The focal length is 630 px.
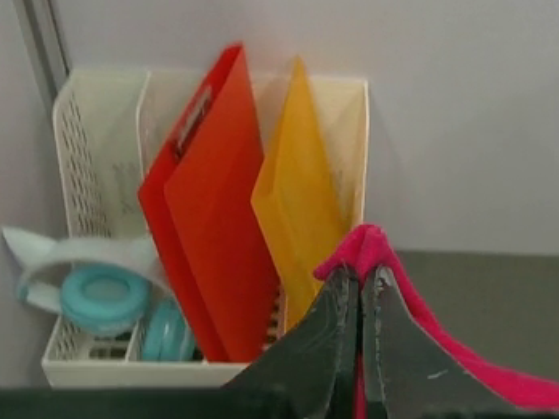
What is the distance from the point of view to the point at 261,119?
74.0cm

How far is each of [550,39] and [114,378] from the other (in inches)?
23.15

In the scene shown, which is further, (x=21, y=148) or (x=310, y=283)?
(x=21, y=148)

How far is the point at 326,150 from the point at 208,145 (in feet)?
0.664

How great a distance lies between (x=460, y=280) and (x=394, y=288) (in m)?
0.761

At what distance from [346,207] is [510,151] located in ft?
0.718

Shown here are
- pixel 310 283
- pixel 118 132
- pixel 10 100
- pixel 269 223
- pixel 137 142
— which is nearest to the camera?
pixel 269 223

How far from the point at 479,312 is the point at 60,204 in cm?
54.1

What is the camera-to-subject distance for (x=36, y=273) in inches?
26.63

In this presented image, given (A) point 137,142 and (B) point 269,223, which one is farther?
(A) point 137,142

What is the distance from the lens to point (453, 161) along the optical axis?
2.548ft

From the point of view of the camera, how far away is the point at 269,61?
2.289 ft

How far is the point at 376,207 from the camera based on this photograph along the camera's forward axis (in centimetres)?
84.3

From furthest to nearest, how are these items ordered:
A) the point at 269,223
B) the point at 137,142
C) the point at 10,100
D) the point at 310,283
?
1. the point at 137,142
2. the point at 10,100
3. the point at 310,283
4. the point at 269,223

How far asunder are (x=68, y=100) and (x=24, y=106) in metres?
0.049

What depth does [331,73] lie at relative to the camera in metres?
0.701

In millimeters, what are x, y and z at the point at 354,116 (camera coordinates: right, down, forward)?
(87, -108, 720)

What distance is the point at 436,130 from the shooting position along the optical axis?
746mm

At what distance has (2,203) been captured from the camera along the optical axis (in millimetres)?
646

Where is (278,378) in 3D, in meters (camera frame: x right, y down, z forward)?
(0.000, 0.022, 0.084)

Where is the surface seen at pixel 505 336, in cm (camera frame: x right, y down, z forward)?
(29.0, 16.4, 78.0)

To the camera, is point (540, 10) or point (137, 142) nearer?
point (540, 10)

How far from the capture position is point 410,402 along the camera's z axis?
0.237 ft
